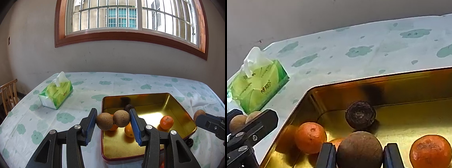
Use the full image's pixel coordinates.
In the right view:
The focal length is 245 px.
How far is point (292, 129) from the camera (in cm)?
30.8
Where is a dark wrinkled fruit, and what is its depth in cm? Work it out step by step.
Pixel: (361, 114)
Edge pixels: (349, 105), (371, 126)
Size in pixels = √((371 - 349)² + (126 - 105)²) = 30 px
True size ≈ 3.9 cm
Distance from the camera = focal length · true size / size in pixels = 245 · 3.9 / 30 = 31.9 cm
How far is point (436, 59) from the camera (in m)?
0.395
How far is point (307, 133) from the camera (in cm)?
29.5
